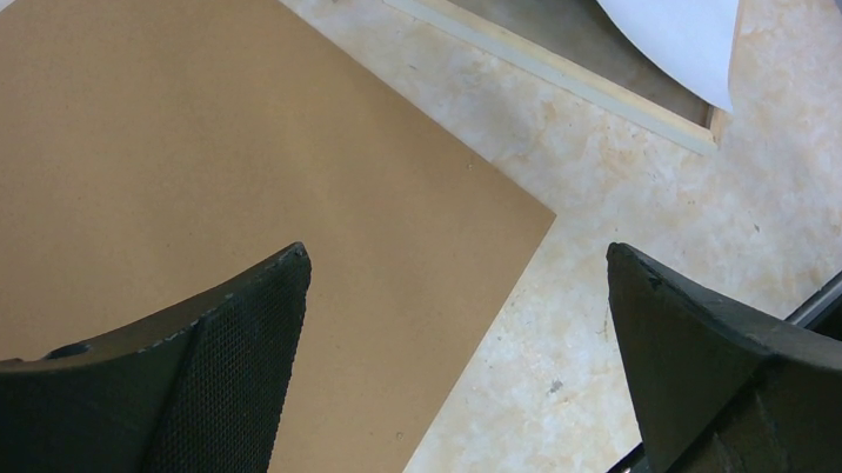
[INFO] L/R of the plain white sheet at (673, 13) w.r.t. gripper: Right.
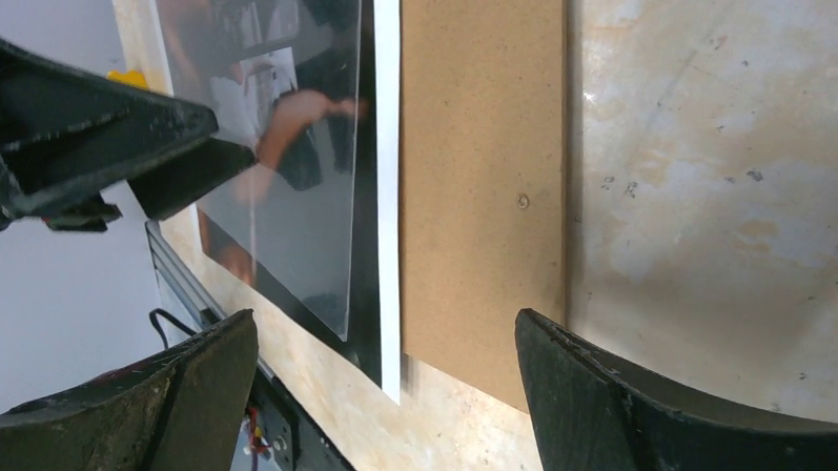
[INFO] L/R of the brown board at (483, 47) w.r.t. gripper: Right.
